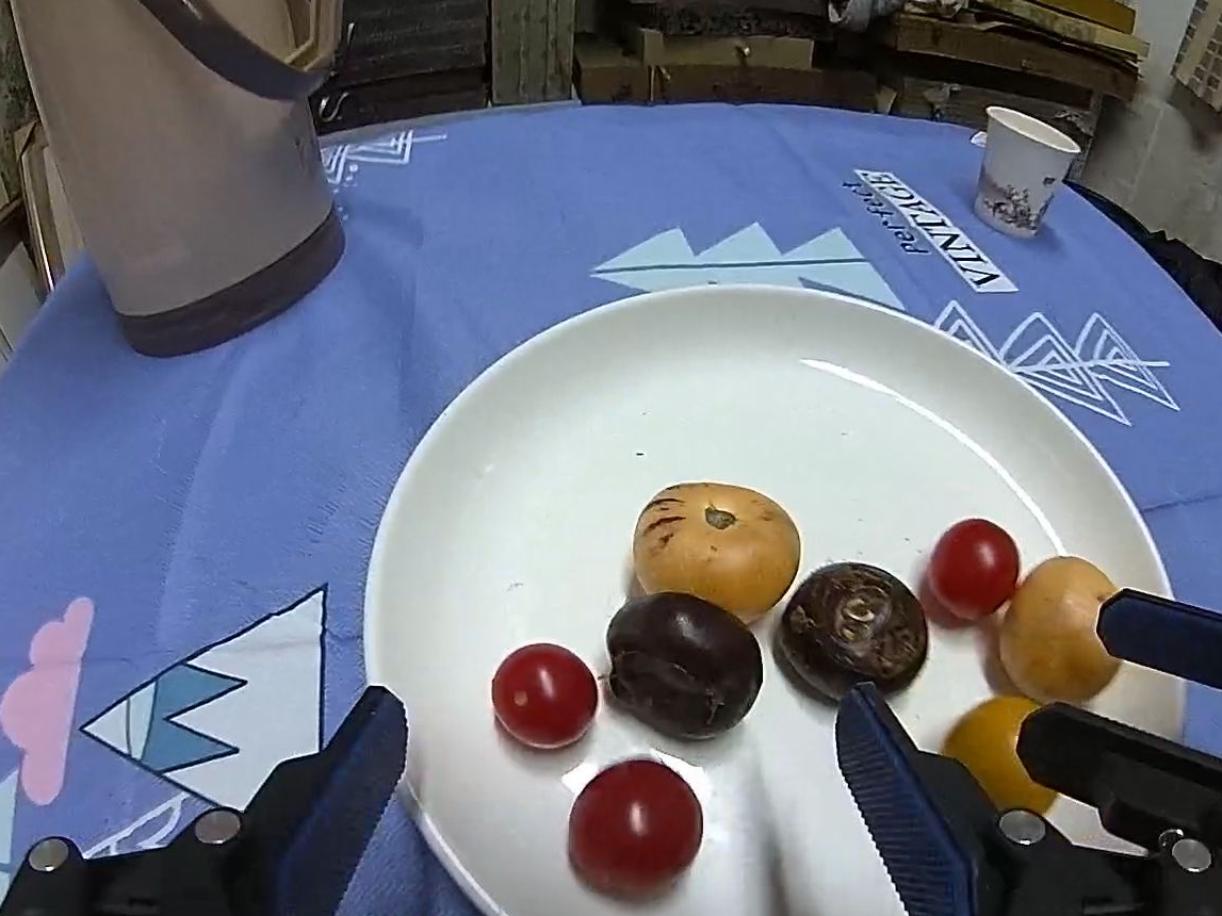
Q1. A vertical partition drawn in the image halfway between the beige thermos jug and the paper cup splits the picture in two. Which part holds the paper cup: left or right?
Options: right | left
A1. right

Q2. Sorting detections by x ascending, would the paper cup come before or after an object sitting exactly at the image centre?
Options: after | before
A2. after

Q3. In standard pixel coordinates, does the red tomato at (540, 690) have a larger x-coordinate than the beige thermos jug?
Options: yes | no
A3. yes

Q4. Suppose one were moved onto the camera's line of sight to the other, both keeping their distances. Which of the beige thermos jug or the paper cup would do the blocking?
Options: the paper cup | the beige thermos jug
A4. the beige thermos jug

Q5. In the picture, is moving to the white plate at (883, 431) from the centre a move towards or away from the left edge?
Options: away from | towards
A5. away from

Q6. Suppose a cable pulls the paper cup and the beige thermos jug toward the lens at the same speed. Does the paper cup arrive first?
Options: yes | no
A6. no

